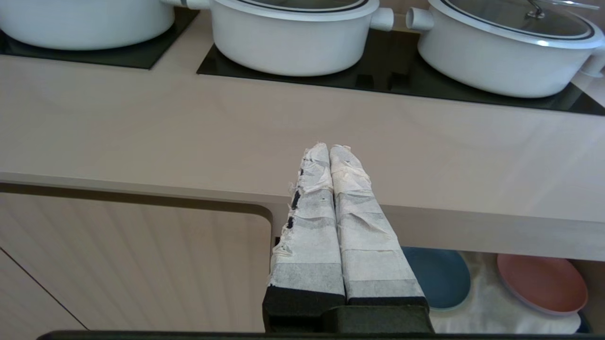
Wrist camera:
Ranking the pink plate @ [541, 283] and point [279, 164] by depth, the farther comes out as the pink plate @ [541, 283].
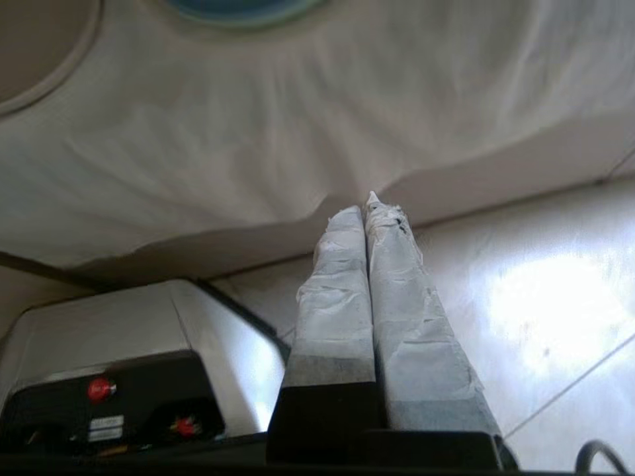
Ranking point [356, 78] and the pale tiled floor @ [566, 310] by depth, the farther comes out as the pale tiled floor @ [566, 310].
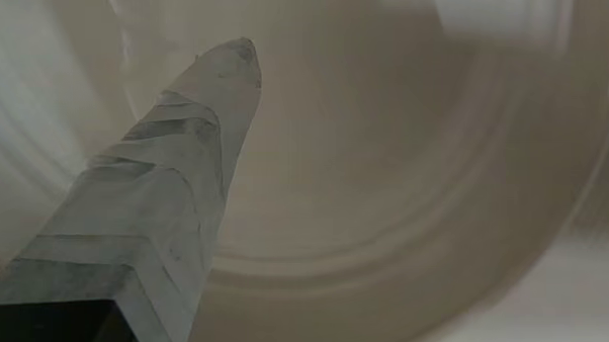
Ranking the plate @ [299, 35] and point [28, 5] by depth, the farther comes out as point [28, 5].
